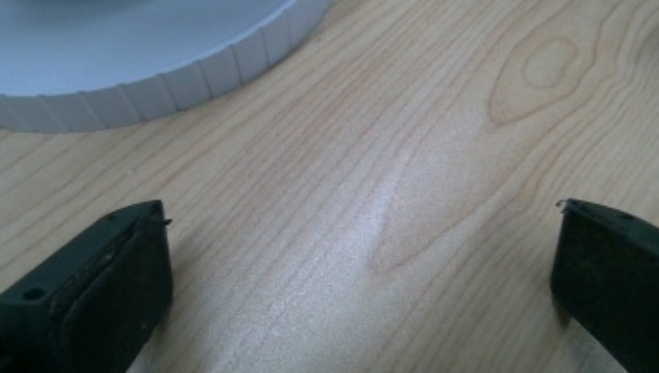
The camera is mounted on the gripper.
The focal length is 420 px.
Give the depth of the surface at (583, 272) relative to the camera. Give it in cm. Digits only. 7.9
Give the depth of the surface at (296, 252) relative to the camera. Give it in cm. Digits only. 9.8
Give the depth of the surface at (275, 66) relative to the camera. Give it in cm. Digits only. 12.6
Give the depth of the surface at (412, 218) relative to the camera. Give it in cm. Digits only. 10.4
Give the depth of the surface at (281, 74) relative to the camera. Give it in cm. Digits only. 12.5
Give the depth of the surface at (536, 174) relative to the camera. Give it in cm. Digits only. 11.1
